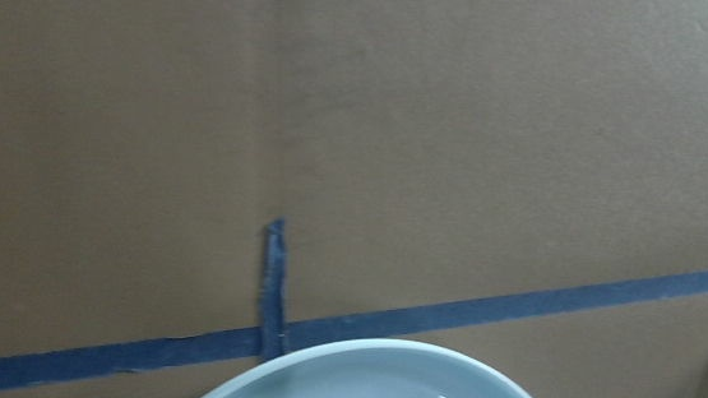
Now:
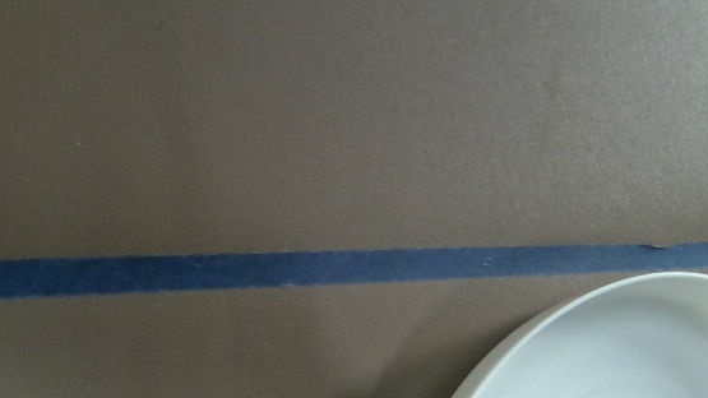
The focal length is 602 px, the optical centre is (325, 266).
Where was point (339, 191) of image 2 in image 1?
[689, 231]
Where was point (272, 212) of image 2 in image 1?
[653, 248]
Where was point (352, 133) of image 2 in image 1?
[696, 191]
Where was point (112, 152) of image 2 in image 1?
[571, 218]
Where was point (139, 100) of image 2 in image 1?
[584, 182]
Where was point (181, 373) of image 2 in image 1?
[604, 359]
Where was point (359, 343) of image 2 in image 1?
[700, 333]
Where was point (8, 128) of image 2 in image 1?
[519, 208]
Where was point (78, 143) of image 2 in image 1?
[554, 214]
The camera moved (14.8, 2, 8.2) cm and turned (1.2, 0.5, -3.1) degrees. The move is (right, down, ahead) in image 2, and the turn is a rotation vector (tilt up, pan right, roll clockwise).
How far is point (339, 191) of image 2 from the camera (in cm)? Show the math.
In image 1: (689, 231)
Lens distortion: small
Without the rotation = (689, 231) rotated by (-1.2, -0.5, 3.1) degrees = (683, 263)
Shift in x = 683 - 339 = 344 px
Pixels from centre = 683 - 325 = 358 px
Depth = (focal length * move right - pixels from centre * move ahead) / shift = (602 * 14.8 - 358 * 8.2) / 344 = (8909.6 - 2935.6) / 344 = 5974 / 344 = 17.4 cm
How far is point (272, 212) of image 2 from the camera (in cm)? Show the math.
In image 1: (653, 248)
Lens distortion: small
Without the rotation = (653, 248) rotated by (-1.2, -0.5, 3.1) degrees = (646, 278)
Shift in x = 646 - 272 = 374 px
Pixels from centre = 646 - 325 = 321 px
Depth = (focal length * move right - pixels from centre * move ahead) / shift = (602 * 14.8 - 321 * 8.2) / 374 = (8909.6 - 2632.2) / 374 = 6277.4 / 374 = 16.8 cm
